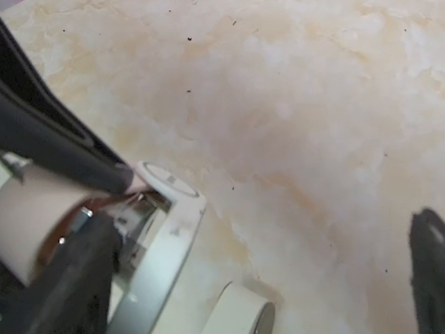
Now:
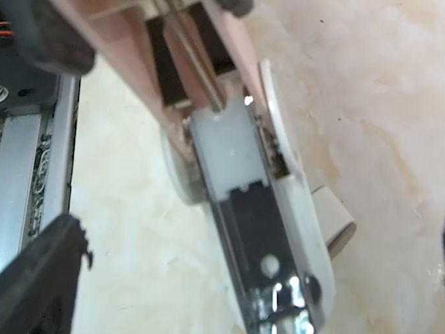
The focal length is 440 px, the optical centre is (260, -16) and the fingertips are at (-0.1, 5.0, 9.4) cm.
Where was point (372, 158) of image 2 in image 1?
[274, 209]
